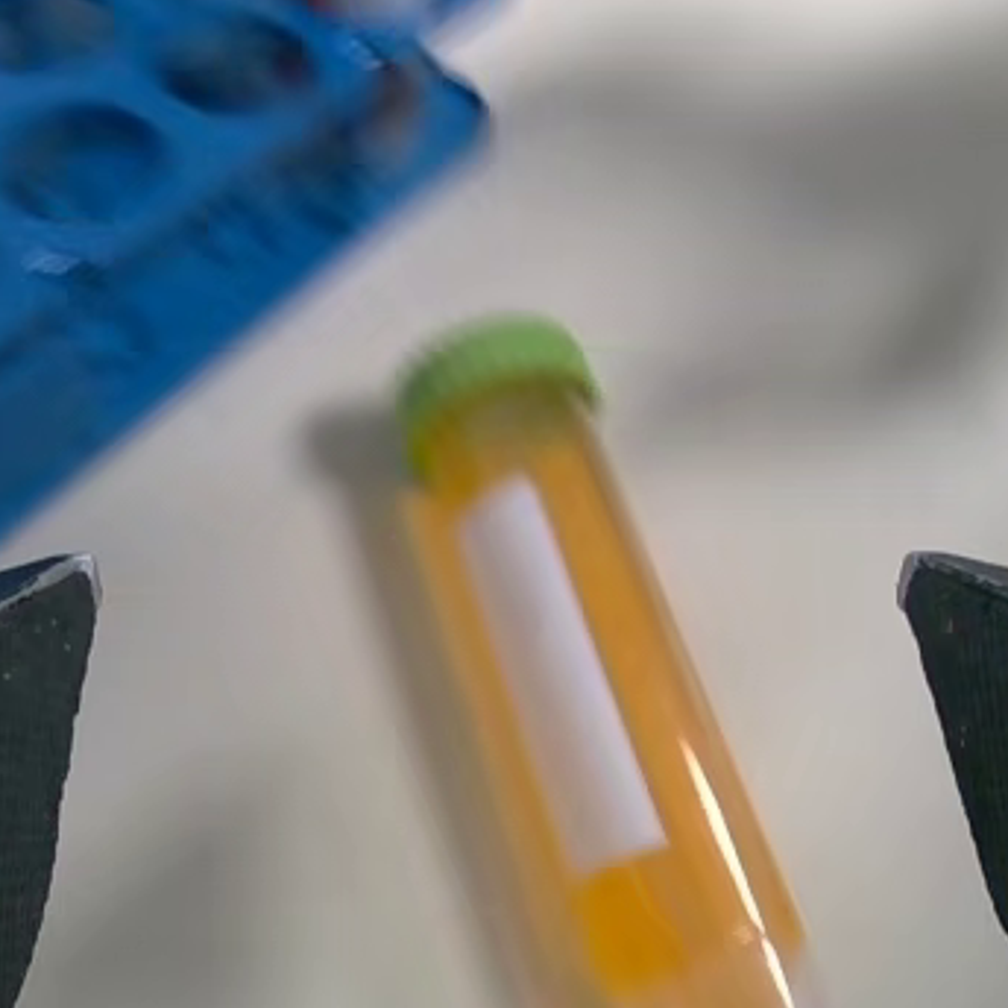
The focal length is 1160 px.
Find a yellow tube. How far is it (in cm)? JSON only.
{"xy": [640, 845], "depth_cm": 16.0}
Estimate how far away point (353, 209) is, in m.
0.243
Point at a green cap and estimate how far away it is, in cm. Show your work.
Location: (502, 353)
Edges: (398, 403), (577, 348)
Size in the image = √((577 − 398)² + (403 − 348)²) = 187 px
Actual size ≈ 3.2 cm
Distance = focal length × actual size / size in the image = 1160 × 3.2 / 187 = 19.9 cm
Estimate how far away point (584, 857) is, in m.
0.163
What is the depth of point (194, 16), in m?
0.214
